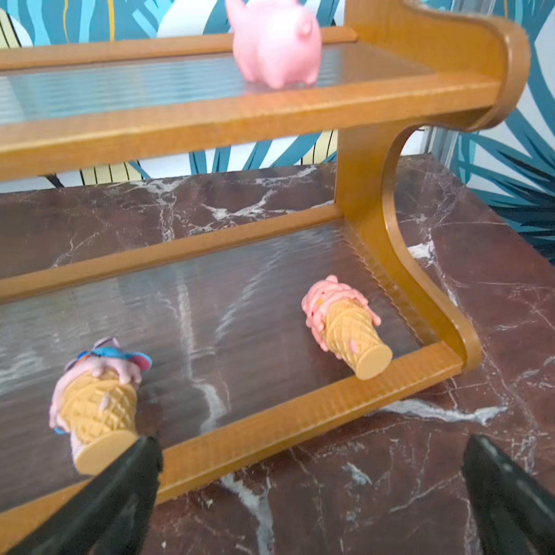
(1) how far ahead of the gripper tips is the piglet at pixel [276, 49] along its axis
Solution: 83 millimeters.
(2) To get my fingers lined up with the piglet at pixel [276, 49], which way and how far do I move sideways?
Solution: Left by 14 millimeters.
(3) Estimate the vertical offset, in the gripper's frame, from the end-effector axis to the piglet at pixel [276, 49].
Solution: Up by 107 millimeters.
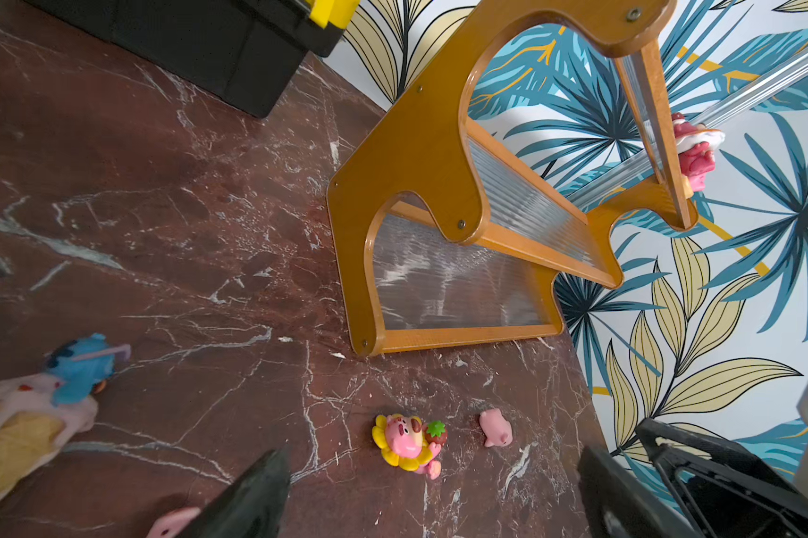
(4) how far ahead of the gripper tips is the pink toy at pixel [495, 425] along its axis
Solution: 209 millimeters.
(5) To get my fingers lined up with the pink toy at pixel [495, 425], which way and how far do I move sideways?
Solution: Right by 76 millimeters.
